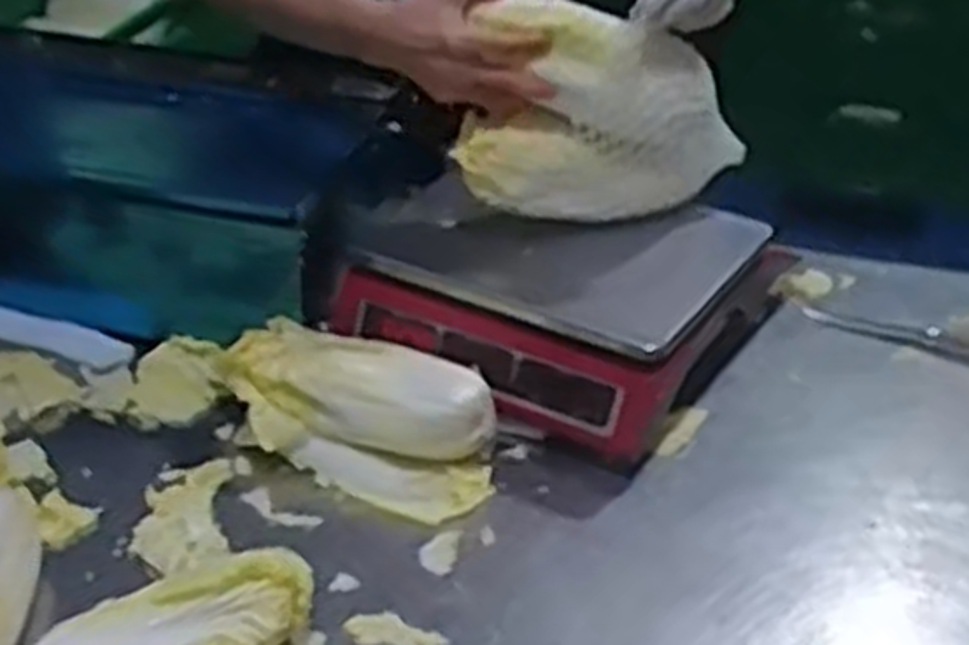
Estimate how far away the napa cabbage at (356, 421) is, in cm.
107.1
